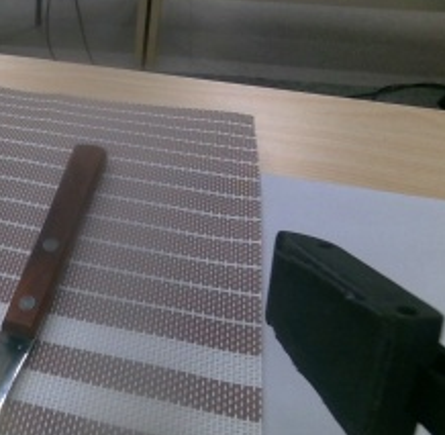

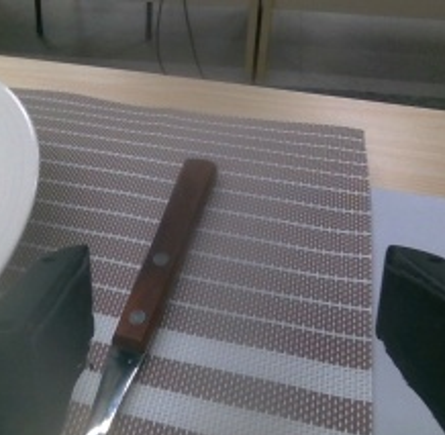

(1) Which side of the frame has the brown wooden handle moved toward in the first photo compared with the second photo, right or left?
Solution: left
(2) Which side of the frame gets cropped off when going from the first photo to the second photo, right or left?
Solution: right
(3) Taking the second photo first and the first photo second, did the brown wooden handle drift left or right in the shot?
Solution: left
